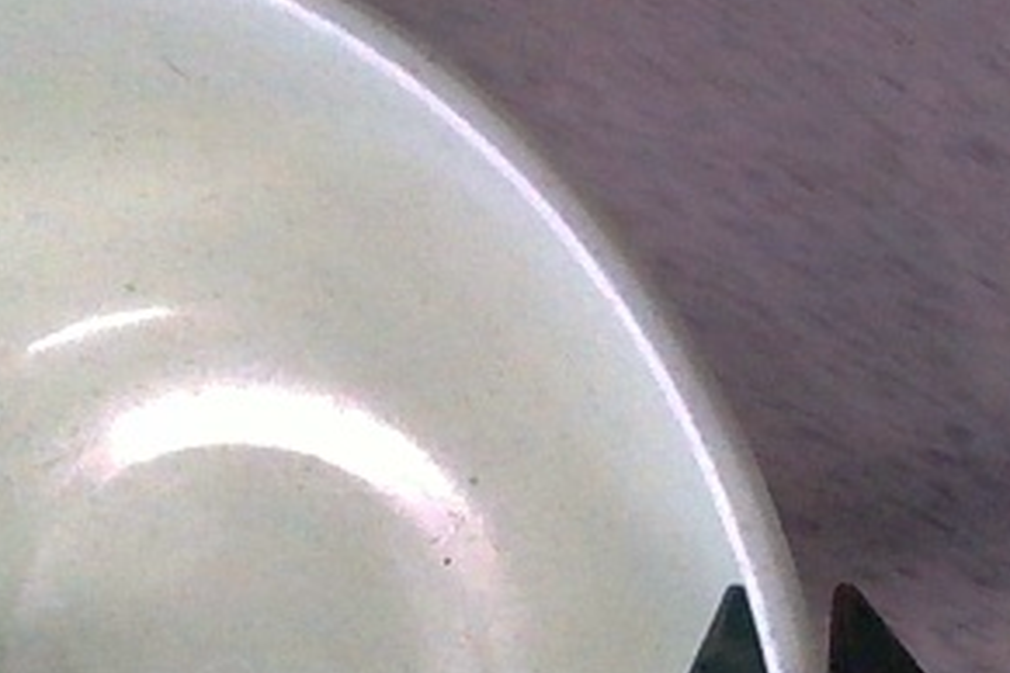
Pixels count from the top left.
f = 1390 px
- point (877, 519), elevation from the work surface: 0.000 m.
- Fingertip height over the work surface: 0.136 m.
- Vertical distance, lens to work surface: 0.235 m.
